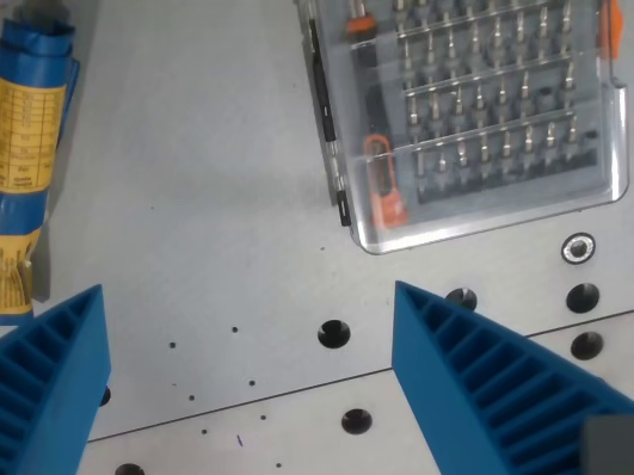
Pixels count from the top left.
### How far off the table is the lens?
It's 35.5 cm up.

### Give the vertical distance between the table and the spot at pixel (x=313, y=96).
Its height is 0.0 cm.

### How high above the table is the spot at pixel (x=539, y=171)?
It's 1.7 cm up.

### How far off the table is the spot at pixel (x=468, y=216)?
Its height is 2.1 cm.

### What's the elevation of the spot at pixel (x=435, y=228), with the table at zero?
Its height is 2.2 cm.

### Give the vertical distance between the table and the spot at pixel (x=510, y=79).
It's 1.6 cm up.

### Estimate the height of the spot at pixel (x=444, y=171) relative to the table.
Its height is 1.9 cm.

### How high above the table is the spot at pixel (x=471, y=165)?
Its height is 1.8 cm.

